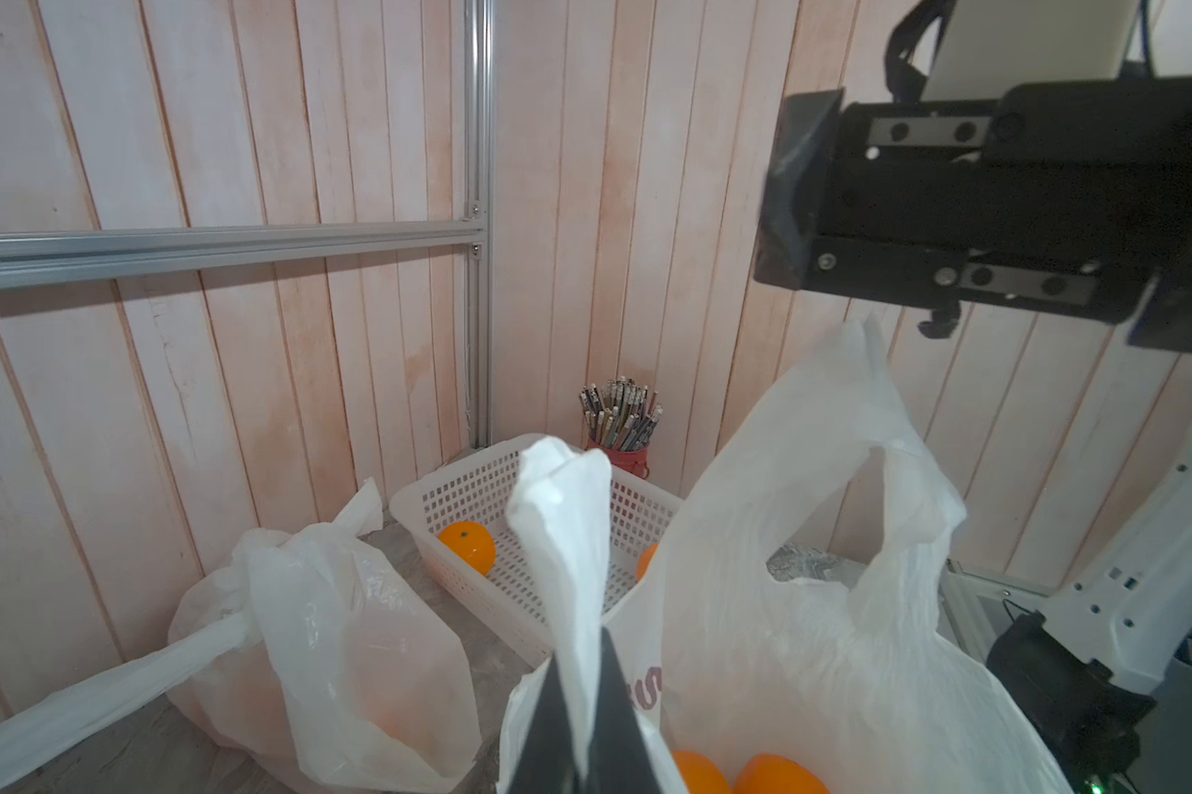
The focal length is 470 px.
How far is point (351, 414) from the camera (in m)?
0.629
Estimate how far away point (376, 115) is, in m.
0.585
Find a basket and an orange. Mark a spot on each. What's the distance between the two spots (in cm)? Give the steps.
Basket: pixel (459, 492), depth ~ 61.3 cm
Orange: pixel (469, 539), depth ~ 55.4 cm
Gap in the image plane ~ 4.8 cm
Depth gap = 61.3 - 55.4 = 5.9 cm
Total distance = sqrt(gap in the image plane**2 + depth gap**2) = sqrt(4.8**2 + 5.9**2) = 7.6 cm
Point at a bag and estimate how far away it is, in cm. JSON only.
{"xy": [310, 661], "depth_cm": 30.0}
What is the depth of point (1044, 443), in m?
0.617
